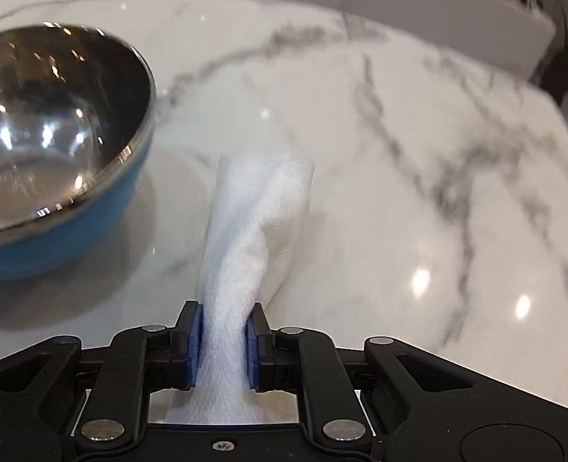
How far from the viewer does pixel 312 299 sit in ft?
0.641

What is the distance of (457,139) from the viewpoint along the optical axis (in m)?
0.304

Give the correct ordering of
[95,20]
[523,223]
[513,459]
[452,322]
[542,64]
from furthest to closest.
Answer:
[542,64]
[95,20]
[523,223]
[452,322]
[513,459]

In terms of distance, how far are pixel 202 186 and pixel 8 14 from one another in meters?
0.285

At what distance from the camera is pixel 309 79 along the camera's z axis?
11.82 inches

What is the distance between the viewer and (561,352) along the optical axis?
0.212 m

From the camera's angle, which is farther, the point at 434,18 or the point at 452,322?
the point at 434,18

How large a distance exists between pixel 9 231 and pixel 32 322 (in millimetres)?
70

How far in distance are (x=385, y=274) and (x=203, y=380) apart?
12.9cm

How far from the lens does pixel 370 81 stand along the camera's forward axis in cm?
31.9

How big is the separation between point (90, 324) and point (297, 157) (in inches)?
5.97

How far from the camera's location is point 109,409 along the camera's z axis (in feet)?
0.194

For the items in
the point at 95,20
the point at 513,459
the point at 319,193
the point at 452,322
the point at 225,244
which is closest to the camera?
the point at 513,459

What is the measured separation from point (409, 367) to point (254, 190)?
0.321 feet

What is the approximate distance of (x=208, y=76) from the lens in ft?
0.906

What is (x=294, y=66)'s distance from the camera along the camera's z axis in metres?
0.306

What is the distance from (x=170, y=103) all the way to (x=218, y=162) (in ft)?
0.195

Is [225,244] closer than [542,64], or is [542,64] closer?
[225,244]

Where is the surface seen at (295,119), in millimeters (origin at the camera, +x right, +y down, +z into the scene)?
(9, -74, 268)

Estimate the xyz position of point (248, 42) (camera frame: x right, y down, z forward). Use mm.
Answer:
(-26, -155, 314)

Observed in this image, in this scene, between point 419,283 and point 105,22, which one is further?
point 105,22

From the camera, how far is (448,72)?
0.368 meters

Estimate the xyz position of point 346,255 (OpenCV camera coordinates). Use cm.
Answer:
(3.3, 1.3, 21.5)
